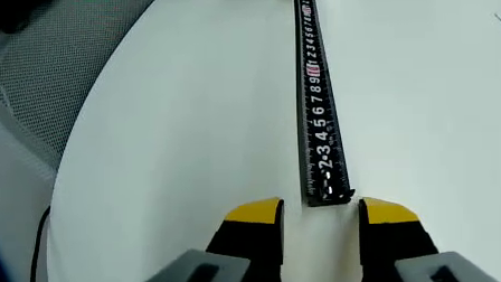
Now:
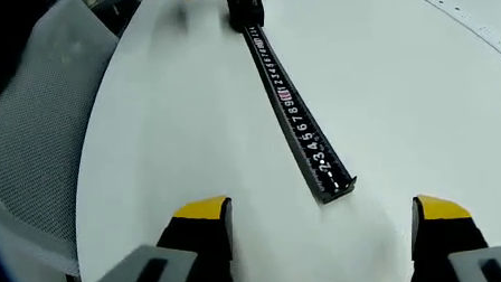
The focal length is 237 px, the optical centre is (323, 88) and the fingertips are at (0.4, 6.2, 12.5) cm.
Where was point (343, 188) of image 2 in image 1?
[336, 198]
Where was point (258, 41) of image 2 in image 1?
[307, 9]
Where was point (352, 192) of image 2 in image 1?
[344, 204]
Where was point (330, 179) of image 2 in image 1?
[324, 182]
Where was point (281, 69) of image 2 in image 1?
[319, 42]
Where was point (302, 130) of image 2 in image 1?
[317, 114]
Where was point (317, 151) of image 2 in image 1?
[323, 143]
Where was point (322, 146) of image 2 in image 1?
[332, 139]
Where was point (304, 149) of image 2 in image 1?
[310, 136]
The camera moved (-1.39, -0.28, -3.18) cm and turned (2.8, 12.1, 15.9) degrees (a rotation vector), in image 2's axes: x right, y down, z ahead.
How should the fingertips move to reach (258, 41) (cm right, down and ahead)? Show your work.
Match in image 1: (307, 9)
Lens distortion: small
With the camera's turn undone = (307, 9) rotated by (-2.8, -12.1, -15.9) degrees = (236, 33)
Shift in x = 236 − 258 = -22 px
Pixels from centre = 236 − 323 = -87 px
Depth = (focal length × move right − pixels from centre × move ahead) ÷ shift = (237 × (-1.39) − (-87) × (-3.18)) ÷ (-22) = (-329.43 − 276.66) ÷ (-22) = -606.09 ÷ (-22) = 27.5 cm
Right of the camera ≈ -7.8 cm
Down from the camera ≈ -5.7 cm
From the fingertips = (right, down, depth) − fingertips = (-7.8, -5.7, 27.5) − (0.4, 6.2, 12.5) = (-8.2, -11.9, 15.0) cm
Would the fingertips close on that exact spot? no
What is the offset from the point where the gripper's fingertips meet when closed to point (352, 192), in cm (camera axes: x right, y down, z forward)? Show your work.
Match in image 1: (344, 204)
Lens distortion: too large to triangulate
Depth by eye ≈ 15.9 cm
Right of the camera ≈ 2.1 cm
Down from the camera ≈ 7.5 cm
From the fingertips = (right, down, depth) − fingertips = (2.1, 7.5, 15.9) − (0.4, 6.2, 12.5) = (1.7, 1.3, 3.4) cm
Would the fingertips close on that exact spot? no
